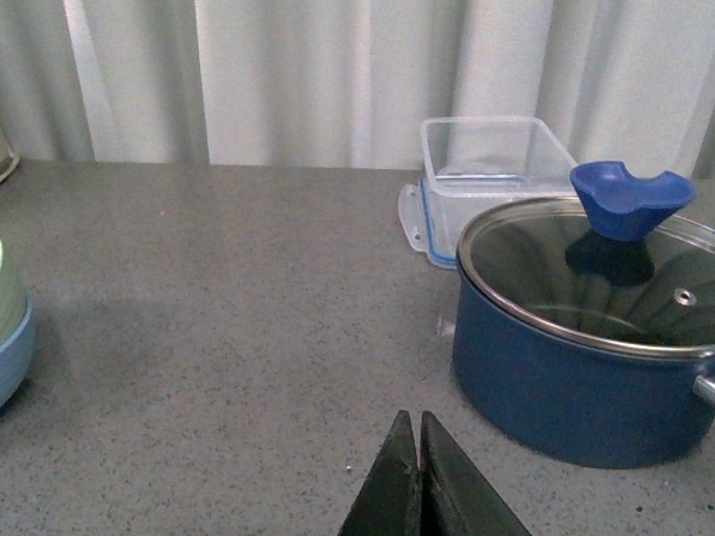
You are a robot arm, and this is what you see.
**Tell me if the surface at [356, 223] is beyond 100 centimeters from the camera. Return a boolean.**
False

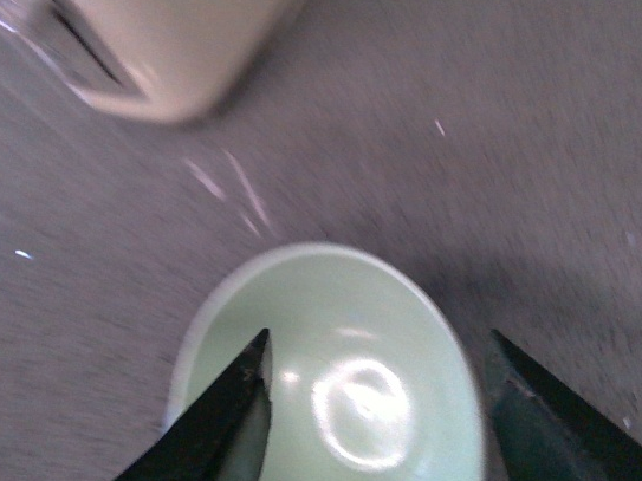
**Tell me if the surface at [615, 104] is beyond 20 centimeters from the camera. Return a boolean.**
True

